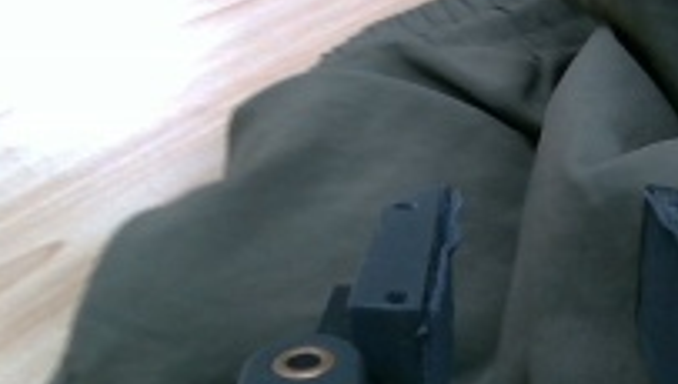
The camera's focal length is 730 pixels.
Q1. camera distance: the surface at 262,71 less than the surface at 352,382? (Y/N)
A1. N

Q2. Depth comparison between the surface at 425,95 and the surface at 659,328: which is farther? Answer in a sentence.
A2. Seen from the camera, of the surface at 425,95 and the surface at 659,328 the further one is the surface at 425,95.

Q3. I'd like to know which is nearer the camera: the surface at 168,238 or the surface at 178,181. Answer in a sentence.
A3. Comparing the surface at 168,238 and the surface at 178,181, the smaller distance from the camera belongs to the surface at 168,238.

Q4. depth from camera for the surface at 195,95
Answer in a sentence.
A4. The camera is separated from the surface at 195,95 by 24.9 cm.

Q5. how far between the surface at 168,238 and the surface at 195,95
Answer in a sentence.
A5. A straight line from the surface at 168,238 to the surface at 195,95 would be 9.7 cm long.

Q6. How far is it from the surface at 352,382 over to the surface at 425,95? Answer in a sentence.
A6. The 3D distance between the surface at 352,382 and the surface at 425,95 comes to 12.1 cm.

